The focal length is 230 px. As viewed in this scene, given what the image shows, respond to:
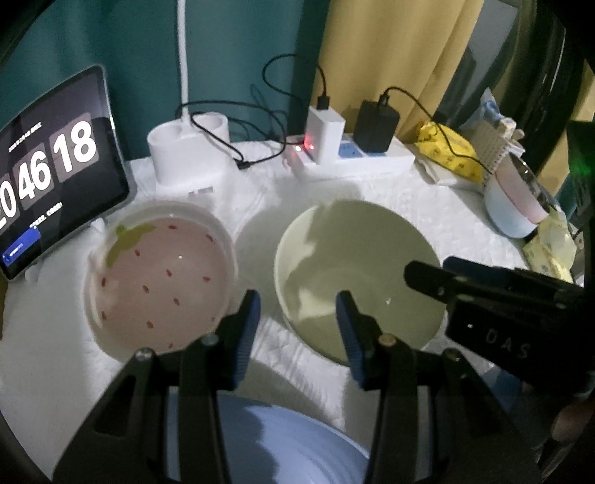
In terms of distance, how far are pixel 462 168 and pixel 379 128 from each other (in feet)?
0.580

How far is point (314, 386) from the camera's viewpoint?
0.145m

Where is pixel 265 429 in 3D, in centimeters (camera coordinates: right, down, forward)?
(-1.9, 11.8, 10.5)

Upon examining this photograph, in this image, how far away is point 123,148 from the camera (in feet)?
0.740

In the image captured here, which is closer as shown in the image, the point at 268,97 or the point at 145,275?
the point at 145,275

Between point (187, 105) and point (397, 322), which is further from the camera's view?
point (187, 105)

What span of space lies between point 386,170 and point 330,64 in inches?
6.54

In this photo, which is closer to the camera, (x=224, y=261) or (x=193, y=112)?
(x=224, y=261)

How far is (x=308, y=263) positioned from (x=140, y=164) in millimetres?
267

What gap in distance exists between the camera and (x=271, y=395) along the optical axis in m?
0.138

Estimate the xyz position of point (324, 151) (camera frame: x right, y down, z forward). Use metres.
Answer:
(0.032, -0.099, 0.241)

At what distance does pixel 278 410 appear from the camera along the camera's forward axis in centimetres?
9.9

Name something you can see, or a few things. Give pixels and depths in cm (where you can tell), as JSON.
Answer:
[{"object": "pink bowl", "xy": [160, 279], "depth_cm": 17.1}, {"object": "tablet", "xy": [56, 175]}, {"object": "green bowl", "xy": [357, 276], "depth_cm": 19.2}, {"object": "blue plate", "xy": [283, 443]}]

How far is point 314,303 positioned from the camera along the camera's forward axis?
0.177m

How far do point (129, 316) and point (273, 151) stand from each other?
0.844ft

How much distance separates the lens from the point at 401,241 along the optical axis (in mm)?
167

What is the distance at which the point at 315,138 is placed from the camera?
9.33 inches

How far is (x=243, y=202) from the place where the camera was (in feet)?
0.786
